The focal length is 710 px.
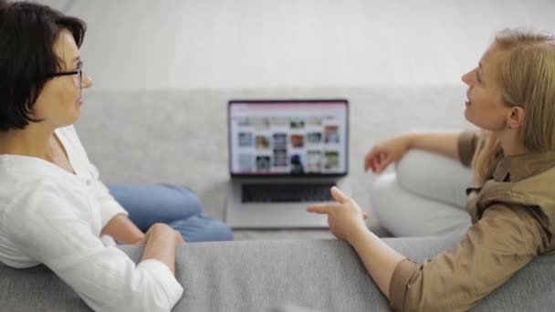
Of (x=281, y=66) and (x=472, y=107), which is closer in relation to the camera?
(x=472, y=107)

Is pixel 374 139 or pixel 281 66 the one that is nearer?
pixel 374 139

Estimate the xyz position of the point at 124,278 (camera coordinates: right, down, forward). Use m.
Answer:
(-0.25, 0.20, 1.17)

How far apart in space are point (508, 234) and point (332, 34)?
2.78 m

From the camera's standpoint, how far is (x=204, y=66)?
11.5 ft

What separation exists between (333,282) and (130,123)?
1885mm

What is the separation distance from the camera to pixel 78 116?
4.27ft

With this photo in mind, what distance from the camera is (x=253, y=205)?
2.52 meters

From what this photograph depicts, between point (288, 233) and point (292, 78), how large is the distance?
118 centimetres

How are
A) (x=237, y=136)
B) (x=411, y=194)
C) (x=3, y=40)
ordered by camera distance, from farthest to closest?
(x=237, y=136) → (x=411, y=194) → (x=3, y=40)

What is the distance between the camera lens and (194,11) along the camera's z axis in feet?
13.6

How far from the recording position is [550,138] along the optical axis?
1.26m

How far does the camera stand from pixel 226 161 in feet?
9.33

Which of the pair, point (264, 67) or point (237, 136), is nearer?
point (237, 136)

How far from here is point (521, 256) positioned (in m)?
1.23

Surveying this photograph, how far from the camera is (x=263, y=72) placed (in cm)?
349

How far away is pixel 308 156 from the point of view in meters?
2.58

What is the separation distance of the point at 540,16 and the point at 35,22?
11.7ft

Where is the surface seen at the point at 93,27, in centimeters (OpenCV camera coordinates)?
(-101, -70, 389)

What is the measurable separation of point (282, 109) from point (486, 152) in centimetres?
115

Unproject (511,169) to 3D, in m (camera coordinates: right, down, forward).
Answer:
(0.43, 0.02, 1.31)

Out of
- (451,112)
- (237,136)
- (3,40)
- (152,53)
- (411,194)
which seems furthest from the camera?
(152,53)

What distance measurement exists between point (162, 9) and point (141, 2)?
0.18m
